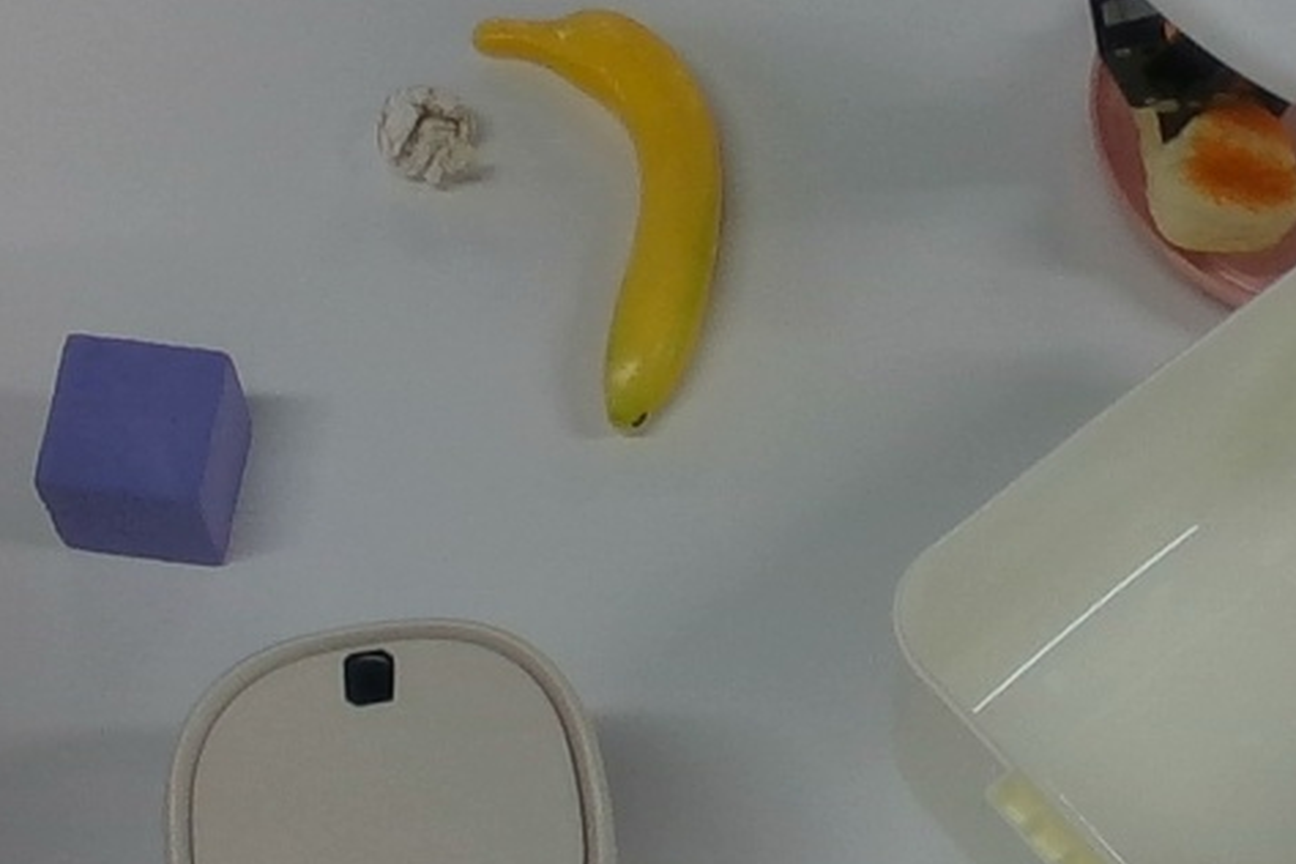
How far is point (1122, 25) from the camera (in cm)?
84.8
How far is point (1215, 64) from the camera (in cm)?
87.0
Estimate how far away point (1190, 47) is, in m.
0.887
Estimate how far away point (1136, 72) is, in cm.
87.2
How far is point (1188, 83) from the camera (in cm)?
89.2
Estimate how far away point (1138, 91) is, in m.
0.890
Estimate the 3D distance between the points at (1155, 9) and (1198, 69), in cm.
4.5
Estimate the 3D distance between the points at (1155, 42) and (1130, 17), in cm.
1.5
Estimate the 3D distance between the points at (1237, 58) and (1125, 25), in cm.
11.3
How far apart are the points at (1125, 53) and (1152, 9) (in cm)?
1.7
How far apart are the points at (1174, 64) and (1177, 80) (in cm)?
0.6
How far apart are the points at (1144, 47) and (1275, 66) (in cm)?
13.1
